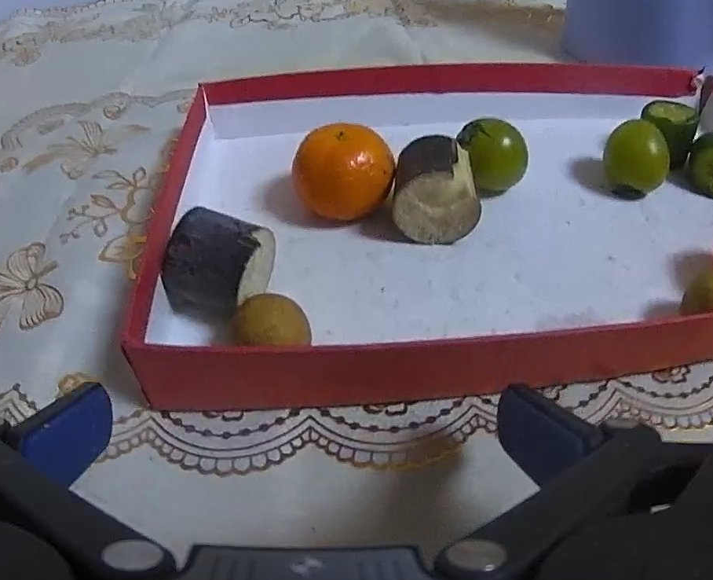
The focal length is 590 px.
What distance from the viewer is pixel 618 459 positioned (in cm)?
8.5

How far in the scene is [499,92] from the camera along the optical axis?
1.016ft

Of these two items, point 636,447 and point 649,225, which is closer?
point 636,447

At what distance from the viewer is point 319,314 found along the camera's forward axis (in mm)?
213

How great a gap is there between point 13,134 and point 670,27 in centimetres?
46.4

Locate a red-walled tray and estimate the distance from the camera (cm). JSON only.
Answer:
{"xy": [480, 371], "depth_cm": 17.4}

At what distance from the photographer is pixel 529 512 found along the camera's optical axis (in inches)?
2.87

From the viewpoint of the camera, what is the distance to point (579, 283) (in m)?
0.225

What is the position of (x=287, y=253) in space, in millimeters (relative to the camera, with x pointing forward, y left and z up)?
(238, 28, 15)

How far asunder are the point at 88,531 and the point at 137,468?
110 mm

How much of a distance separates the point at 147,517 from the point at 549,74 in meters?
0.297

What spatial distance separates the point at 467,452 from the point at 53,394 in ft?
0.460

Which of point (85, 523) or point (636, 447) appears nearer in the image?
point (85, 523)

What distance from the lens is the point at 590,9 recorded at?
0.380 m

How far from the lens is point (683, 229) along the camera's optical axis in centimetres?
24.9

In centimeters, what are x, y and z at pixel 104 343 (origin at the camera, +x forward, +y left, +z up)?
(20.2, 9.3, -2.1)

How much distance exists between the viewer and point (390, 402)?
0.610 feet

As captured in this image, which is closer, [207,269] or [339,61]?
[207,269]
